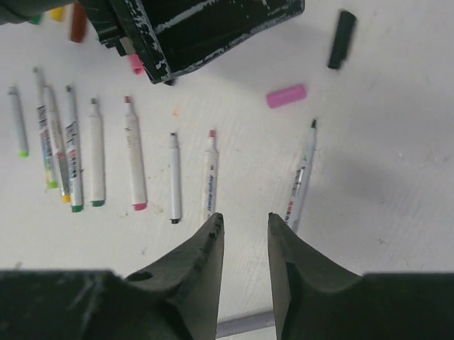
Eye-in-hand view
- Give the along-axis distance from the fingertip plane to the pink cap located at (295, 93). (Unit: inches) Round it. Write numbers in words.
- Five inches
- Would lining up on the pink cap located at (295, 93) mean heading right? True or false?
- True
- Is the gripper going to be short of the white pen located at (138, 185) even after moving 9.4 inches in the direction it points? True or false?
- False
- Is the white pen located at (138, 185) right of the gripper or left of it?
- Left
